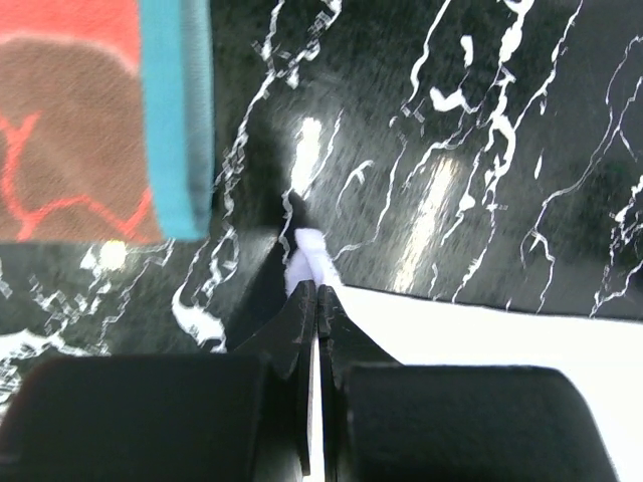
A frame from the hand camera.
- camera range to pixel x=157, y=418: 3.1 cm
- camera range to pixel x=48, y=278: 16.3 cm
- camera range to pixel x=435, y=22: 15.3 cm
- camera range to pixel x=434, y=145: 17.4 cm
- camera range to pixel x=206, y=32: 13.7 cm
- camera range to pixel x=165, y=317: 18.2 cm
